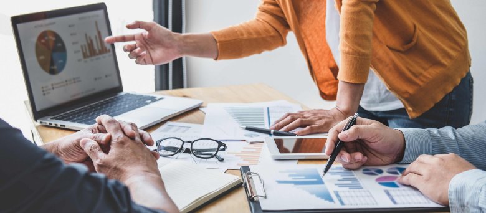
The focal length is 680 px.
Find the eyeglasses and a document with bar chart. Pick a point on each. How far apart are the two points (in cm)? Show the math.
Eyeglasses: at (194, 149), depth ≈ 116.7 cm
Document with bar chart: at (338, 187), depth ≈ 101.4 cm
Offset in the image plane ≈ 23.0 cm
Depth offset = 116.7 - 101.4 = 15.3 cm
Total distance = sqrt(offset in the image plane^2 + depth offset^2) = sqrt(23.0^2 + 15.3^2) = 27.6 cm
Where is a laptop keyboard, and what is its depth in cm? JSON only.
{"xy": [106, 108], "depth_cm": 140.3}
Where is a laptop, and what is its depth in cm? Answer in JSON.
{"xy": [81, 72], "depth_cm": 142.8}
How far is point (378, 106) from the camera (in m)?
1.448
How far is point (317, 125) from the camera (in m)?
1.265
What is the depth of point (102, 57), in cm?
147.9
